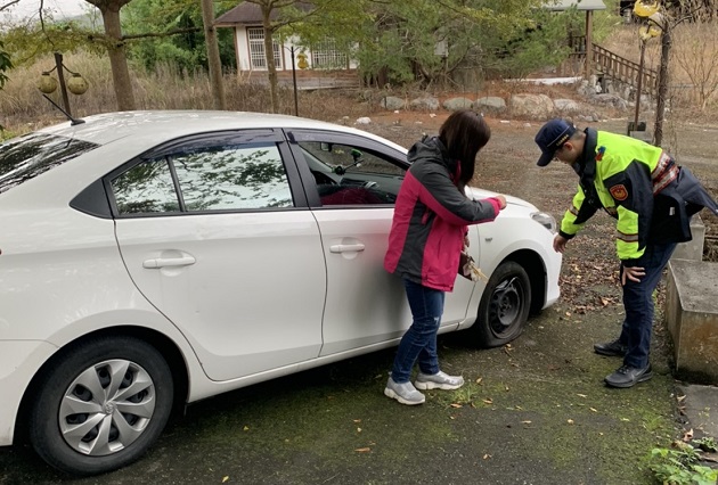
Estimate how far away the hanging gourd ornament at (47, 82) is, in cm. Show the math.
Endpoints: (47, 71), (47, 94)
True span ≈ 27.1 cm
Span in pixels = 94 − 71 = 23 px
Focal length ≈ 610 px
Depth = focal length × true span / span in pixels = 610 × 27.1 / 23 = 718.7 cm
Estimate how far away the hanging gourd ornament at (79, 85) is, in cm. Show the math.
Endpoints: (77, 72), (77, 95)
True span ≈ 27.2 cm
Span in pixels = 95 − 72 = 23 px
Depth = focal length × true span / span in pixels = 610 × 27.2 / 23 = 721.4 cm
